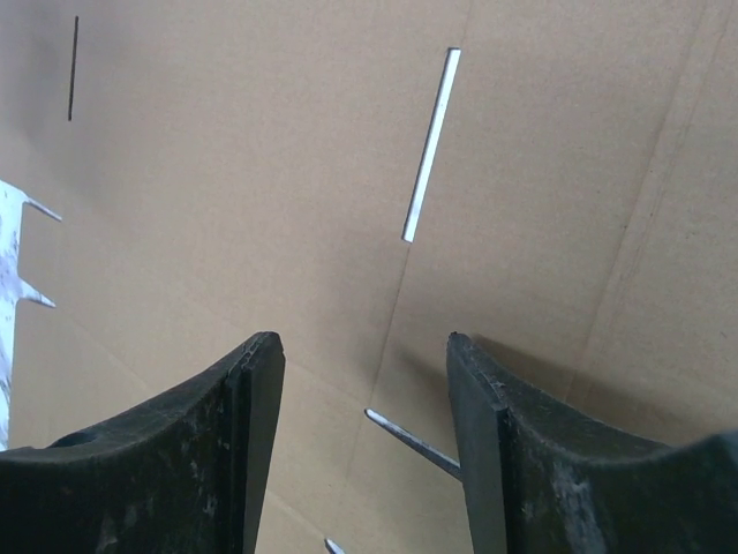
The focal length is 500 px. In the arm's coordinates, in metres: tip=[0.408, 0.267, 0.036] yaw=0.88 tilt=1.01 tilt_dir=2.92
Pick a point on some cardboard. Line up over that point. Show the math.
Cardboard: at (638, 247)
Going straight down, the gripper lands at: (402, 336)
Error right in the picture ≈ 0.071 m
Error up in the picture ≈ 0.026 m
Picture right, in the arm's axes = (cos(yaw), sin(yaw)) = (cos(0.88), sin(0.88)) = (0.637, 0.771)
Picture up, in the arm's axes = (-sin(yaw), cos(yaw)) = (-0.771, 0.637)
Move = error right · picture right + error up · picture up = 0.071 · (0.637, 0.771) + 0.026 · (-0.771, 0.637) = (0.025, 0.071) m
New position = tip + move = (0.408, 0.267) + (0.025, 0.071) = (0.433, 0.338) m
Length of the move = √(0.025² + 0.071²) = 0.075 m
Lined up already (within 0.02 m)? 0.075 ≥ 0.02, so no
